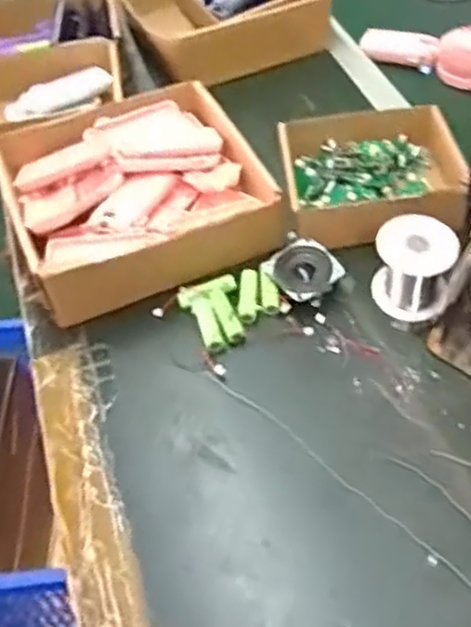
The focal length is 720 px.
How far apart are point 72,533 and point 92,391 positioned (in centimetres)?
10.9

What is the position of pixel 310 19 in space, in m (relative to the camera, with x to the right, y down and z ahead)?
(0.086, -0.339, 0.793)

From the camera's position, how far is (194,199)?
684 mm

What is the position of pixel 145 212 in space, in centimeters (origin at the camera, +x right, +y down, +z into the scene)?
(-7.7, -9.2, 65.3)

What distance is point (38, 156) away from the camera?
28.18 inches

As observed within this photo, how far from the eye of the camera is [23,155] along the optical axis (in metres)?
0.707

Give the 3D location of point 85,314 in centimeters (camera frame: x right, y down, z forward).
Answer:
(-12.0, -0.2, 62.0)

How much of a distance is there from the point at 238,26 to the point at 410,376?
1.487ft

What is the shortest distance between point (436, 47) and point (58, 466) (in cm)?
61.7

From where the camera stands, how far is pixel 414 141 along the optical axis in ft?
2.284

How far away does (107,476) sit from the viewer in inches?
20.99

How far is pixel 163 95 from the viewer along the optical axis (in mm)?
718

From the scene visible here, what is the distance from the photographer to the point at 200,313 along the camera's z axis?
0.602m

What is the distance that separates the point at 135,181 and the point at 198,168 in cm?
6.0

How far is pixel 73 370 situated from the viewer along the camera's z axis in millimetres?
591

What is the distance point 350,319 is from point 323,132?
212mm

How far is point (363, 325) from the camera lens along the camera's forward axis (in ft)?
1.937
